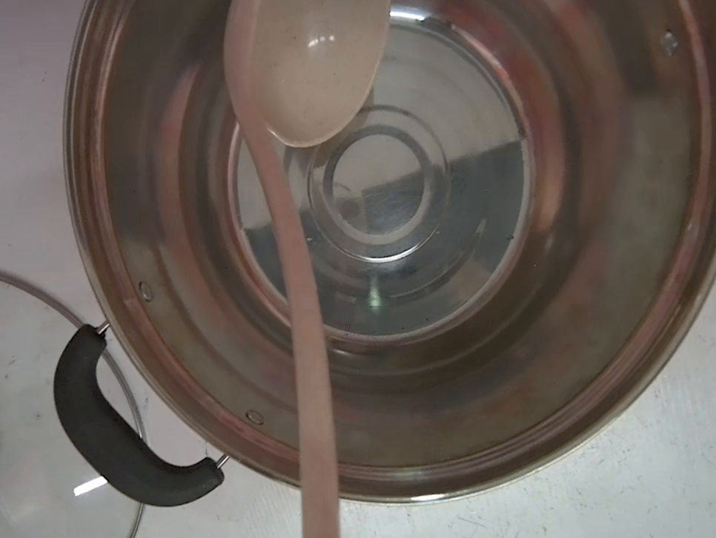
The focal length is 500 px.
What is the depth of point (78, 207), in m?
0.204
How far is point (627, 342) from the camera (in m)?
0.220
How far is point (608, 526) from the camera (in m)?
0.349
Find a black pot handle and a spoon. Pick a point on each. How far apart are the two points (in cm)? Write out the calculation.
Black pot handle: pixel (156, 482), depth ≈ 21.2 cm
Spoon: pixel (308, 18), depth ≈ 22.2 cm
Gap in the image plane ≈ 20.1 cm
Depth gap = 22.2 - 21.2 = 1.0 cm
Straight-line distance = sqrt(gap in the image plane^2 + depth gap^2) = sqrt(20.1^2 + 1.0^2) = 20.1 cm
